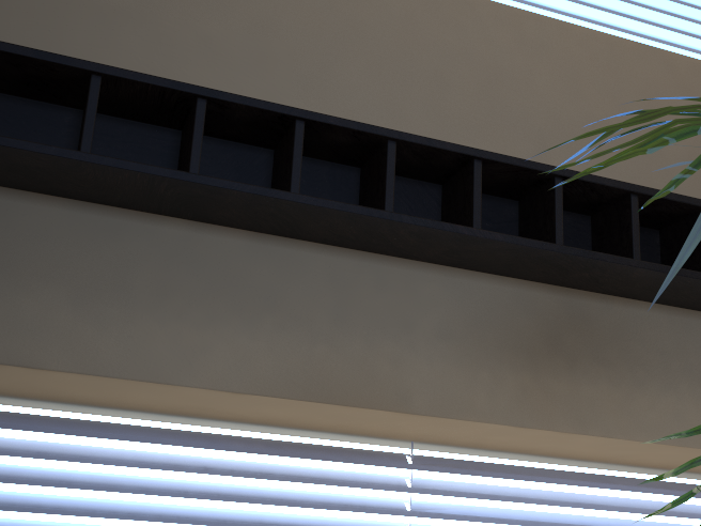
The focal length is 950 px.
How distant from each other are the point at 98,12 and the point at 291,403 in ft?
3.20

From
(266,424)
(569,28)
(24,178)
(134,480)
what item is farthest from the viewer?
(569,28)

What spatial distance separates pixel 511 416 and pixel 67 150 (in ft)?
3.78

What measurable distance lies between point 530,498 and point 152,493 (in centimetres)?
102

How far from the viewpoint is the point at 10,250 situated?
1919 millimetres

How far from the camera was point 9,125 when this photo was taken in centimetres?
197

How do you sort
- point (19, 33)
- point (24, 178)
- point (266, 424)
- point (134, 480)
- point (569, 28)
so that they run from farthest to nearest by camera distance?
point (569, 28)
point (266, 424)
point (134, 480)
point (19, 33)
point (24, 178)

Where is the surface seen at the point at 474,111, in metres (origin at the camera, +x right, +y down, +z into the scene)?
(0.32, -0.39, 2.44)

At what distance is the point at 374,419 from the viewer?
2.21m

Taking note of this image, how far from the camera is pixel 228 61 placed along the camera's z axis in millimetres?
2225

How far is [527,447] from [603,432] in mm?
261

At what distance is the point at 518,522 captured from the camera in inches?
99.0

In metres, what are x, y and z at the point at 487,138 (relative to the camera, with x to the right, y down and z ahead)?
(0.35, -0.32, 2.42)

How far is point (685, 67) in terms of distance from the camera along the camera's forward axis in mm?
2747

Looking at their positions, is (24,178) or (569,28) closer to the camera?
(24,178)

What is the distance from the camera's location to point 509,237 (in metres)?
2.11

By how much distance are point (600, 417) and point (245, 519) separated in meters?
0.90

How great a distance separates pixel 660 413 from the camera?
7.76 ft

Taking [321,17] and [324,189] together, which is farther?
[321,17]

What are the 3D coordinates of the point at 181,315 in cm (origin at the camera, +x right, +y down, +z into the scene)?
(-36, 11, 200)

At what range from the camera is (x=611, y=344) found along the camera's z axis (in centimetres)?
237

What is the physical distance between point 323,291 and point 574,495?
103cm
